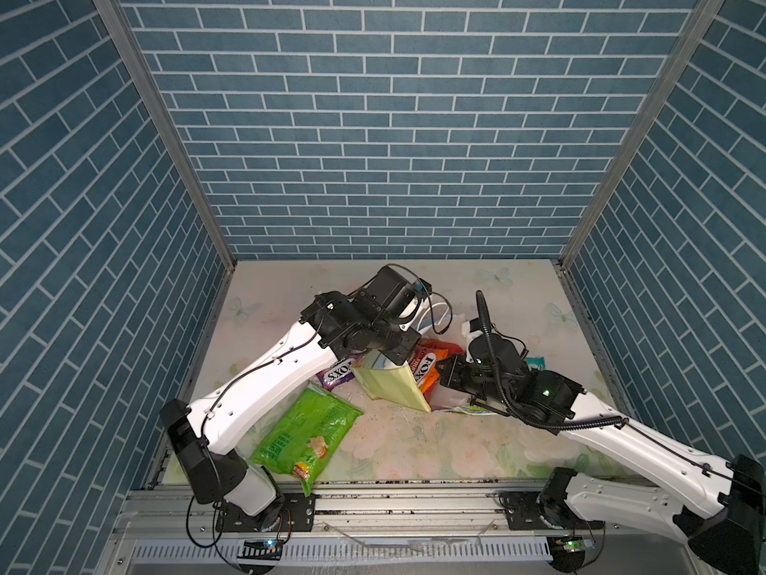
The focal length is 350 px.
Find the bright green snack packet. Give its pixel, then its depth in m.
(300, 443), 0.804 m
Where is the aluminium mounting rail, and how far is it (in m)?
(358, 532), 0.737 m
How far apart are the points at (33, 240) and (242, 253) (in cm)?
68.8
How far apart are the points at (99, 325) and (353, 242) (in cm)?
73.3
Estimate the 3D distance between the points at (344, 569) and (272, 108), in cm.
103.4
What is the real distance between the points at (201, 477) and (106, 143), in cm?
69.9
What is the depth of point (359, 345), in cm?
48.5
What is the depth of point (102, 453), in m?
0.70
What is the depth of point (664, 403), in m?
0.84
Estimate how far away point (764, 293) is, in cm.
61.8
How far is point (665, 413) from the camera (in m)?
0.84
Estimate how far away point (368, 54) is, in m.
0.78
